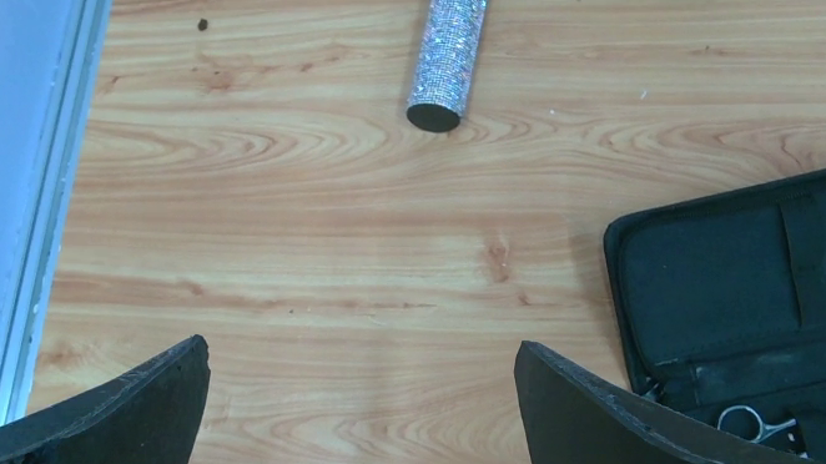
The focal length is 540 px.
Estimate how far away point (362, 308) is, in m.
0.362
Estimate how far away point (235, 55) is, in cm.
42.7
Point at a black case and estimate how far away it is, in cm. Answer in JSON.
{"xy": [748, 266], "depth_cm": 31.2}
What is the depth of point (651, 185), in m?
0.360
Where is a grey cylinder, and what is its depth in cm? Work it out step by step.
Pixel: (451, 34)
Endpoints: (421, 50), (475, 61)
Size in the image = sqrt((475 - 421)^2 + (61 - 50)^2) = 55 px
Real size ≈ 3.8 cm
Distance from the camera = focal length * real size / size in the image = 540 * 3.8 / 55 = 37.3 cm
